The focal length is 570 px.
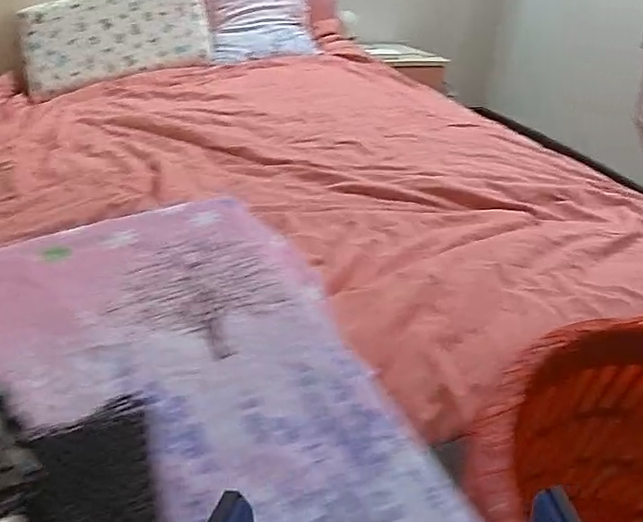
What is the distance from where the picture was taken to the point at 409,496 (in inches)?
8.05

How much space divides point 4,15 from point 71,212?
1177mm

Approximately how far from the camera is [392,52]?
2.30 meters

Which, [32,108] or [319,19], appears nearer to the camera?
[32,108]

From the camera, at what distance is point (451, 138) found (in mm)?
1317

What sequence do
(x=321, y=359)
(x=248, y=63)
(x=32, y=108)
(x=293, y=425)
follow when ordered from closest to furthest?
(x=293, y=425), (x=321, y=359), (x=32, y=108), (x=248, y=63)

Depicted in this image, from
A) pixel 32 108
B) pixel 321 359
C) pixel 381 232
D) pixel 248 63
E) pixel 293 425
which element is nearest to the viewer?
pixel 293 425

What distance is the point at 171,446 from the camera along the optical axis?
0.22 meters

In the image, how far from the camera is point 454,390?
59.0 cm

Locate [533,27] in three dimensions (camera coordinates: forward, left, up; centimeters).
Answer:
(252.2, -98.7, 119.8)

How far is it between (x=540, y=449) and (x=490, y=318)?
361 millimetres

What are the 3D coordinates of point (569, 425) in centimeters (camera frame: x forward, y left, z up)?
(34.1, -16.4, -10.6)

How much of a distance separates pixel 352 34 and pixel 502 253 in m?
1.84

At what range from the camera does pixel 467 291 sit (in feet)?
2.42

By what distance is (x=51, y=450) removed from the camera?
206 mm

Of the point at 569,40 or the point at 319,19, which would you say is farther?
the point at 569,40

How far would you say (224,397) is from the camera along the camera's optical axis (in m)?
0.25

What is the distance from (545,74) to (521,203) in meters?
1.85

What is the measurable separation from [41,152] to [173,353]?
44.20 inches

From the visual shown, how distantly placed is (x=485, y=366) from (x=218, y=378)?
17.01 inches

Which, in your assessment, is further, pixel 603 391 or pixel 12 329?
pixel 603 391

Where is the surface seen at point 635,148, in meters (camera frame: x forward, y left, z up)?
(2.205, -1.339, 0.547)

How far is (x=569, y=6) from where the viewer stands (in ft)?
7.58
